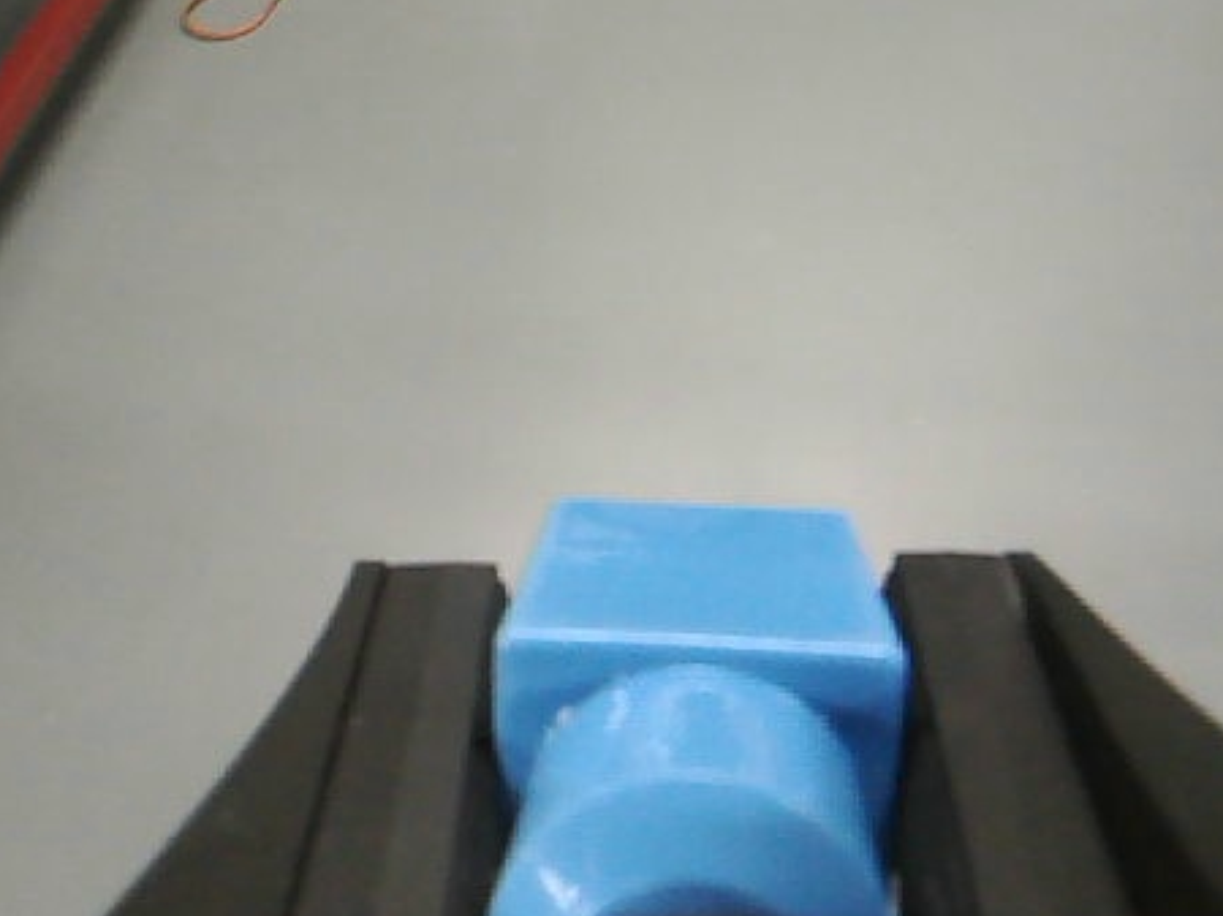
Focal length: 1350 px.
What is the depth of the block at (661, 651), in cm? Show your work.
Actual span ≈ 3.2 cm
Edge pixels: (503, 621), (904, 698)
Apparent span = sqrt((904 - 503)^2 + (698 - 621)^2) = 408 px
Depth = focal length * actual span / apparent span = 1350 * 3.2 / 408 = 10.6 cm
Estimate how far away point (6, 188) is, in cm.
161.9
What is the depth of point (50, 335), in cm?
148.0
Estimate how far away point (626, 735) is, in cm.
9.8
